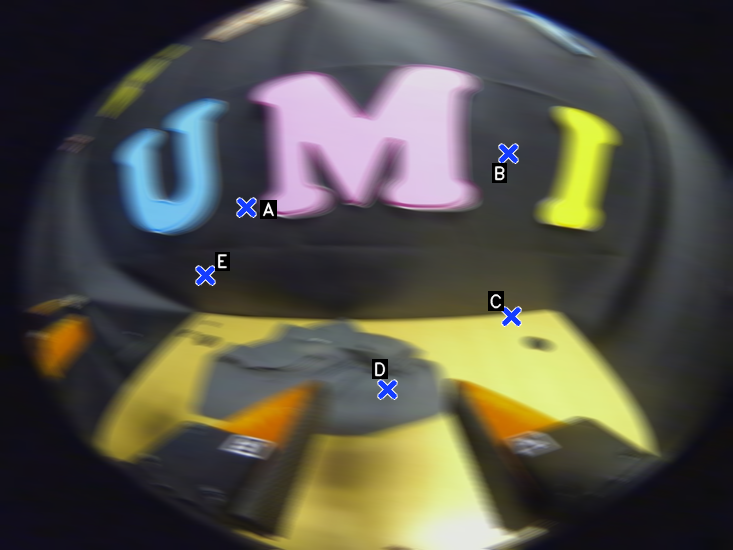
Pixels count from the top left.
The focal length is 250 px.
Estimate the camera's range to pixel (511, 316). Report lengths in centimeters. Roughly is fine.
I'd estimate 56 centimeters.
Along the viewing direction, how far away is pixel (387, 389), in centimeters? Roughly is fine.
About 38 centimeters.
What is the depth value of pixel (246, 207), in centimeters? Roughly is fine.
Close to 41 centimeters.
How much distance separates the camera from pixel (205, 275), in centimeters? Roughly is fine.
54 centimeters from the camera.
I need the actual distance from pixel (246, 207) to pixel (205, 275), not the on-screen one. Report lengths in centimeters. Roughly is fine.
About 26 centimeters.
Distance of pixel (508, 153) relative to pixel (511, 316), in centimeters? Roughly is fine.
Roughly 46 centimeters.
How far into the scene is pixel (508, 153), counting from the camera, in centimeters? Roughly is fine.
Pixel (508, 153) sits about 33 centimeters away.
